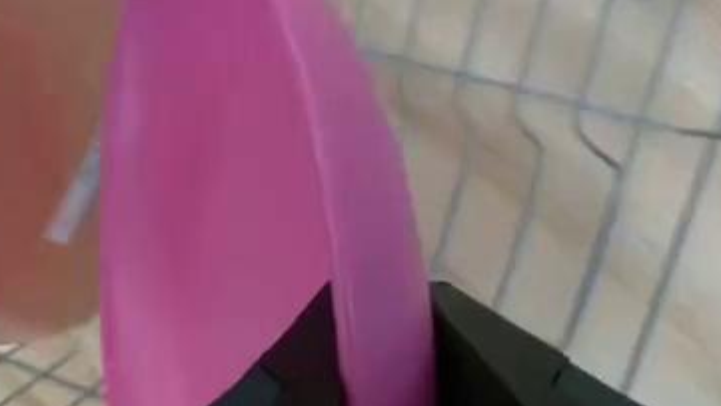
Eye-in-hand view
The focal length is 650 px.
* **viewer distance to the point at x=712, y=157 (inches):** 11.5
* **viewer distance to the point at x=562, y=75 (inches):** 12.1
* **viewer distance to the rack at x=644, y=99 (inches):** 11.8
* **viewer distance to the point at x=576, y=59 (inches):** 12.0
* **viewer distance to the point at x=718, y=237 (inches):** 11.7
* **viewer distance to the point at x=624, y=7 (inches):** 11.7
